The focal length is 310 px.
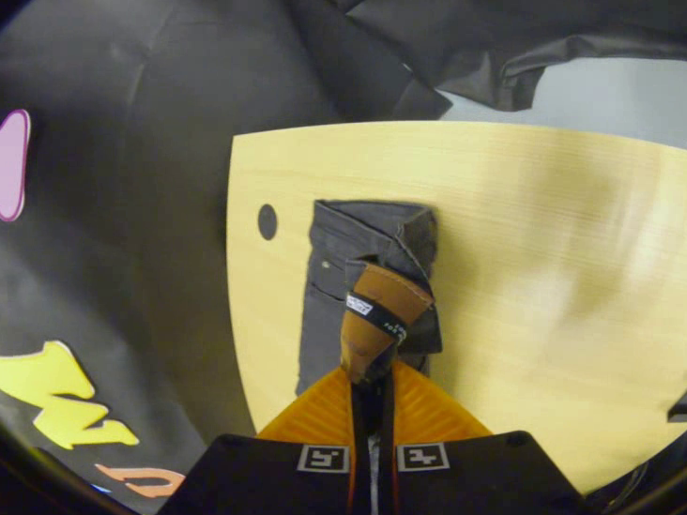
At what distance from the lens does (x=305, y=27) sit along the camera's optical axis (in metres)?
0.458

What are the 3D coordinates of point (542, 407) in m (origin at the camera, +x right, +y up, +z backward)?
(0.207, -0.190, -0.234)

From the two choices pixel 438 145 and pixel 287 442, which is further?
pixel 438 145

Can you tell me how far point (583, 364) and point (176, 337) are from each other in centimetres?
67.3

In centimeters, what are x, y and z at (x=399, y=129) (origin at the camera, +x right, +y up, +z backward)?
(5.7, 15.2, -28.7)

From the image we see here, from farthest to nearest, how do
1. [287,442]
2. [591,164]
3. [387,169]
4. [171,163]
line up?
[171,163] → [387,169] → [591,164] → [287,442]

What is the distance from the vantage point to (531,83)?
0.721 meters

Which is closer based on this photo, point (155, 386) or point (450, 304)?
point (450, 304)

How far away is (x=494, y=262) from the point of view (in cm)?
25.3

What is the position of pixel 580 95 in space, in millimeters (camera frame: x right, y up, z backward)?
(779, 602, -625)

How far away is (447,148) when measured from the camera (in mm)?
258

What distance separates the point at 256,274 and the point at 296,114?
0.374 meters

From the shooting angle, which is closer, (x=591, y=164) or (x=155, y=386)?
(x=591, y=164)

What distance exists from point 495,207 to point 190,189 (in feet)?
1.615

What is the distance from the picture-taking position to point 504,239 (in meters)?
0.242

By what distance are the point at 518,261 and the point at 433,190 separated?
11.3cm

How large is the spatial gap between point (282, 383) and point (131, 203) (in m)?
0.491

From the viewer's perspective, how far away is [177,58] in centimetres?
34.8

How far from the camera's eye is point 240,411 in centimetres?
71.9

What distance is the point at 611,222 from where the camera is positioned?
0.564ft

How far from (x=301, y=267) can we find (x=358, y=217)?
153mm

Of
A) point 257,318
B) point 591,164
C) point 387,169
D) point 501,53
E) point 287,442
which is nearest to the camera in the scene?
point 287,442

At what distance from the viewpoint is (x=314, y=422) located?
90 mm
